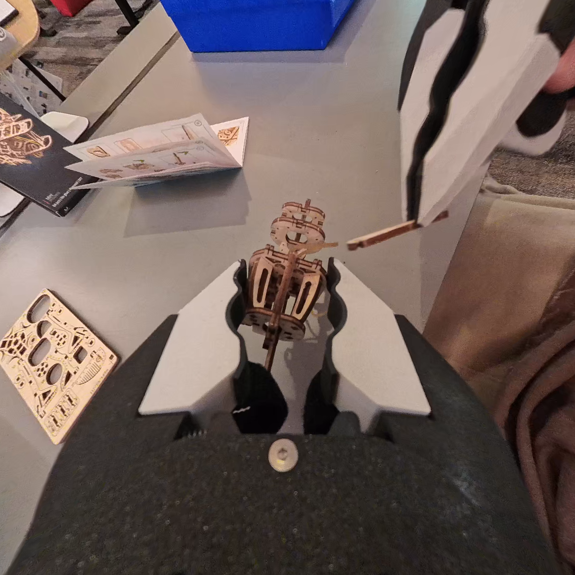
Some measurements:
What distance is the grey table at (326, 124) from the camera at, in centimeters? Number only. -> 29.2
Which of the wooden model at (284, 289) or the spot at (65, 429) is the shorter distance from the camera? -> wooden model at (284, 289)
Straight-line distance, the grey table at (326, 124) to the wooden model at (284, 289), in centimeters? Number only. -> 26.9
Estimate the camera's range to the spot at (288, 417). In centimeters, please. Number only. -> 18.7
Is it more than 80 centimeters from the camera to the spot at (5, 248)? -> nope
